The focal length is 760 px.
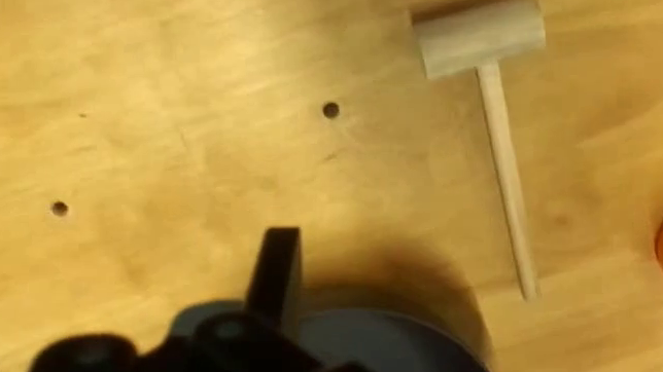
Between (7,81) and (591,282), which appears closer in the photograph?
(7,81)

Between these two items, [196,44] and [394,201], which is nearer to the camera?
[196,44]

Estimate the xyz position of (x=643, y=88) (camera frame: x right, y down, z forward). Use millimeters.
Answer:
(171, -53, 404)

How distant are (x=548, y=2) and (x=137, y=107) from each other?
223 millimetres

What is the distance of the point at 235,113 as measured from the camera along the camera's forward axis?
0.41 meters

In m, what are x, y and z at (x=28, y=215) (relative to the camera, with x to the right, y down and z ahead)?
(-0.167, 0.016, 0.428)

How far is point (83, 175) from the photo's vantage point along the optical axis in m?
0.42

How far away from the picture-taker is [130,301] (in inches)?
17.65

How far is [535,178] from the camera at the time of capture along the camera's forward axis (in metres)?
0.42

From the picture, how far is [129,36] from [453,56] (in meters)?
0.17

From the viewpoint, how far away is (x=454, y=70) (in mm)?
384

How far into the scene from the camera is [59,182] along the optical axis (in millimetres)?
421

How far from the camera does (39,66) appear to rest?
0.40 m

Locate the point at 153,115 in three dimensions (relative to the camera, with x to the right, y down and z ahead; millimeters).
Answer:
(-94, -38, 407)

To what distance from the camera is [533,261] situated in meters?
0.43

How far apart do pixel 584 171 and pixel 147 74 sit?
24.5 cm

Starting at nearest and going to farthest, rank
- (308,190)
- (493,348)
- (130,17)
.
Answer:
(130,17) → (308,190) → (493,348)

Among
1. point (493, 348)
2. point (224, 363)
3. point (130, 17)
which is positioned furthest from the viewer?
point (493, 348)

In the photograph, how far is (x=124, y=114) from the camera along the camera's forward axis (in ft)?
1.34

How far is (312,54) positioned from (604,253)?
20.8cm

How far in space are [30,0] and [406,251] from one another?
24.0cm

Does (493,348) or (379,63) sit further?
(493,348)

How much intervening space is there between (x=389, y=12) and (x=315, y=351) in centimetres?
20.5
